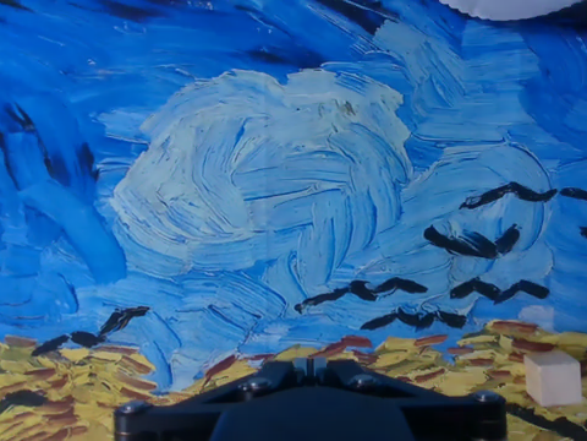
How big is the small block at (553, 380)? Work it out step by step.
Actual size ≈ 3.8 cm
Edges: (551, 350), (555, 404)
Size in pixels = sqrt((555 - 551)^2 + (404 - 350)^2) = 54 px
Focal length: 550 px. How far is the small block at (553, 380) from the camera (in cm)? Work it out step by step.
Depth = focal length * actual size / size in pixels = 550 * 3.8 / 54 = 38.7 cm
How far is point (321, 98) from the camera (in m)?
0.414
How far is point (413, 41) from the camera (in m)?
0.413
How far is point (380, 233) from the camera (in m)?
0.420
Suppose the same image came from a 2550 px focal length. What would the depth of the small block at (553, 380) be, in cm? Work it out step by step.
Depth = focal length * actual size / size in pixels = 2550 * 3.8 / 54 = 179.4 cm
